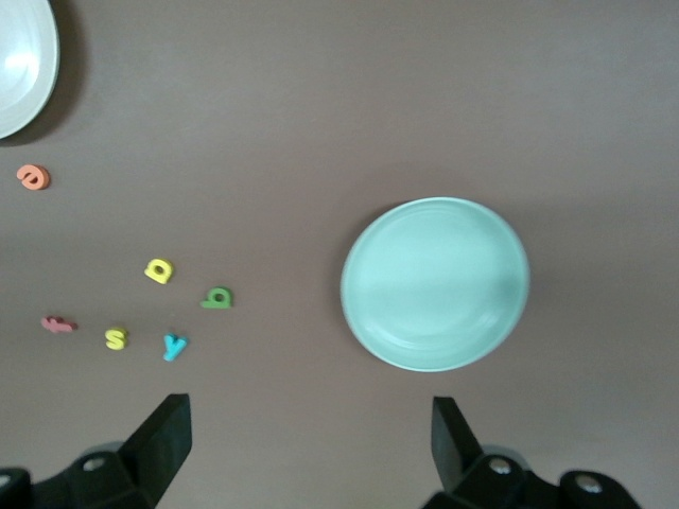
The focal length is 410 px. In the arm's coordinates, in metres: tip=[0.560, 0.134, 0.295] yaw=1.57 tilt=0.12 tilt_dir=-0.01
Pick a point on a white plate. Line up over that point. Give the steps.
White plate: pixel (29, 37)
Going straight down, the gripper lands at: (329, 246)
Gap right in the picture ≈ -0.278 m
Gap up in the picture ≈ 0.210 m
Picture right, in the arm's axes = (cos(yaw), sin(yaw)) = (cos(1.57), sin(1.57)) = (0.001, 1.000)
Picture up, in the arm's axes = (-sin(yaw), cos(yaw)) = (-1.000, 0.001)
Move = gap right * picture right + gap up * picture up = -0.278 * (0.001, 1.000) + 0.210 * (-1.000, 0.001) = (-0.210, -0.278) m
New position = tip + move = (0.560, 0.134) + (-0.210, -0.278) = (0.350, -0.144) m
Distance to move = sqrt((-0.210)^2 + (-0.278)^2) = 0.348 m
Lined up before moving (within 0.02 m)? 0.348 >= 0.02, so no
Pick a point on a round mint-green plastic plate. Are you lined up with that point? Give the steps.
Round mint-green plastic plate: pixel (435, 276)
Going straight down, the gripper lands at: (329, 246)
Gap right in the picture ≈ 0.117 m
Gap up in the picture ≈ -0.036 m
Picture right, in the arm's axes = (cos(yaw), sin(yaw)) = (cos(1.57), sin(1.57)) = (0.001, 1.000)
Picture up, in the arm's axes = (-sin(yaw), cos(yaw)) = (-1.000, 0.001)
Move = gap right * picture right + gap up * picture up = 0.117 * (0.001, 1.000) + (-0.036) * (-1.000, 0.001) = (0.036, 0.117) m
New position = tip + move = (0.560, 0.134) + (0.036, 0.117) = (0.596, 0.251) m
Distance to move = sqrt(0.036^2 + 0.117^2) = 0.122 m
Lined up (within 0.02 m)? 0.122 >= 0.02, so no
